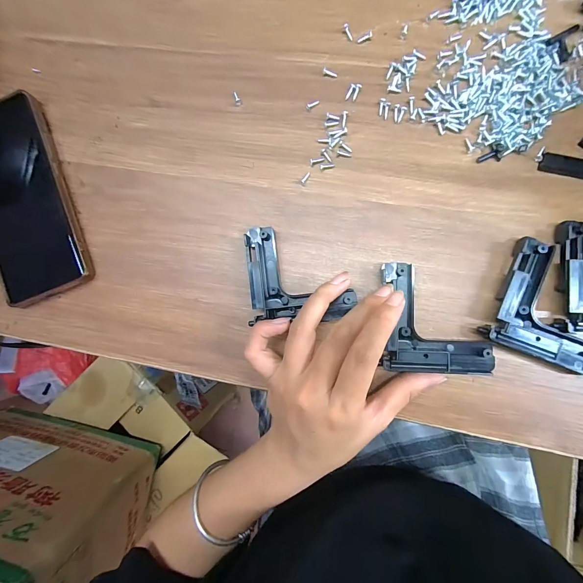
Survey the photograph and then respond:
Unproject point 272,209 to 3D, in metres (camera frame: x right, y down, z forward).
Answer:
(-0.015, -0.063, 0.227)

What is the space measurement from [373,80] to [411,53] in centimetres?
3.2

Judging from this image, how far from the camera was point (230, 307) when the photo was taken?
230mm

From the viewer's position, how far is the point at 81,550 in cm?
41.3

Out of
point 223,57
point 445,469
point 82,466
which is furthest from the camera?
point 82,466

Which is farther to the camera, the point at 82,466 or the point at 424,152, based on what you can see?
the point at 82,466

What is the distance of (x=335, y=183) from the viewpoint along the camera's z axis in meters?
0.22

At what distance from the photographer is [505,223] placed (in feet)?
0.68

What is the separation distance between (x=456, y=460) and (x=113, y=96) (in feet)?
1.57

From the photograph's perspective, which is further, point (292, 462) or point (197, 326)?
point (197, 326)

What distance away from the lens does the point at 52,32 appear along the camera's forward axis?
252 mm

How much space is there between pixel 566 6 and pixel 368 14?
0.14 metres

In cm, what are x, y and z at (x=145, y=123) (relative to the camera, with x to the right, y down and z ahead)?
(-11.9, -13.7, 24.0)

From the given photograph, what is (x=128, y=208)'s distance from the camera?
24.2cm

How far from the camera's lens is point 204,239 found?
23.4 centimetres

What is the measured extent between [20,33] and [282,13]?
0.23 meters

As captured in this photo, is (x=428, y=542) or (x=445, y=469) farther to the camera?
(x=445, y=469)

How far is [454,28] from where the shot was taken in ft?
0.71

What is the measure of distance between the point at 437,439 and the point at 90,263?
15.64 inches

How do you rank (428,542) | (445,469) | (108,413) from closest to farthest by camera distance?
1. (428,542)
2. (445,469)
3. (108,413)

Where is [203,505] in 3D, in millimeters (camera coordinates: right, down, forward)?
(-75, 182, 251)

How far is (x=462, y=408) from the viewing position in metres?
0.21

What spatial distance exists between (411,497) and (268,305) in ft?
0.62
